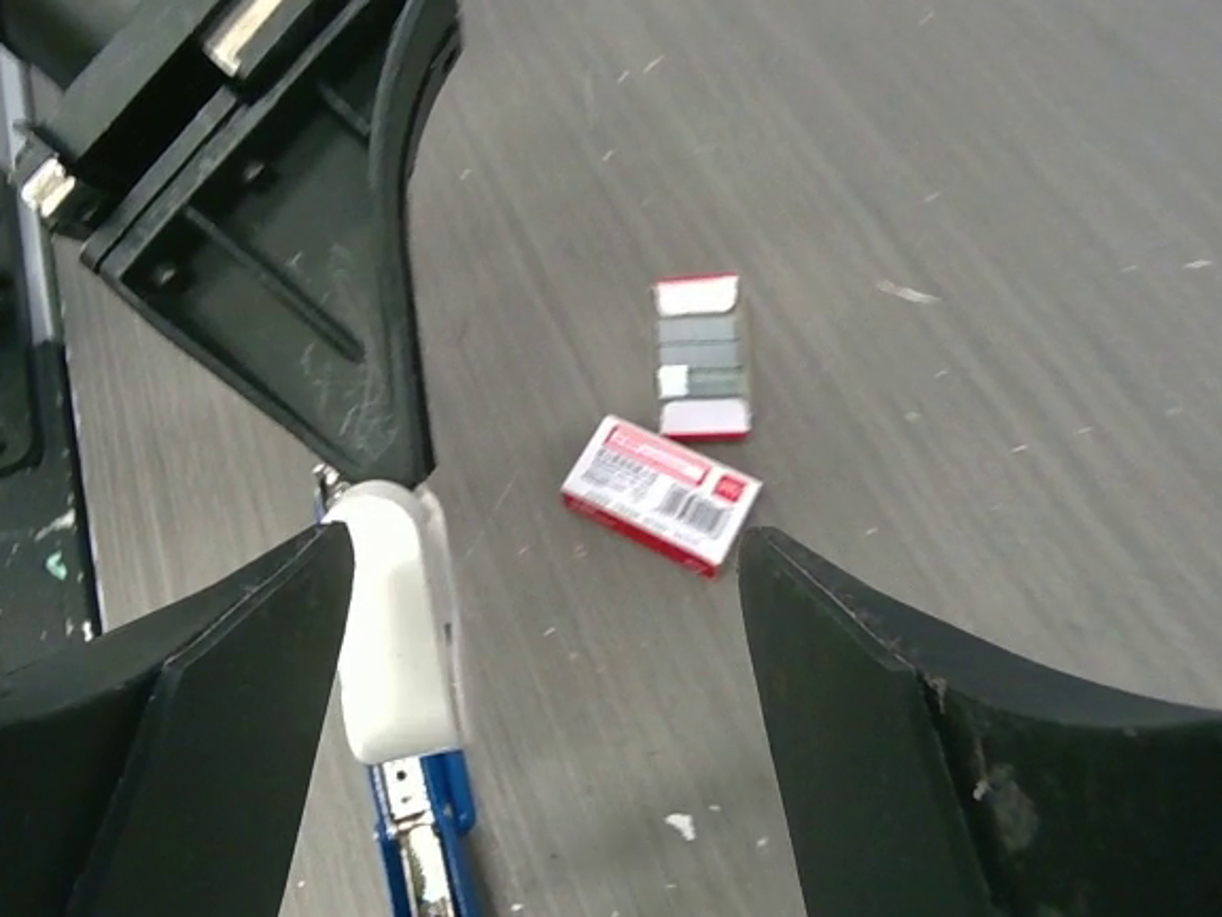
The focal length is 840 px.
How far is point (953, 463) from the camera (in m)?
0.332
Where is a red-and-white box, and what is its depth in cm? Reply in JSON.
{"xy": [677, 502], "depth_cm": 32.0}
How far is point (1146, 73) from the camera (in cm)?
40.3
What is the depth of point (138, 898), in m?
0.076
